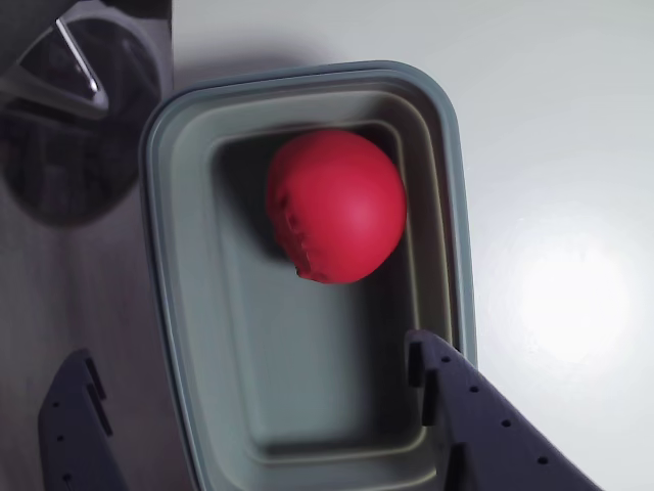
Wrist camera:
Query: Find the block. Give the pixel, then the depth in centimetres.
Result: No block in view.
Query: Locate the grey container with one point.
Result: <308, 465>
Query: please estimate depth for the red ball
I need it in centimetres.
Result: Around 21.2 cm.
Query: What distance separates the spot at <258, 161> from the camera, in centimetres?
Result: Around 26.2 cm.
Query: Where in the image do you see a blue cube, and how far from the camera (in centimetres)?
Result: Can't see any blue cube.
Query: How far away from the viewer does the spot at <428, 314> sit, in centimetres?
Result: Around 24.3 cm.
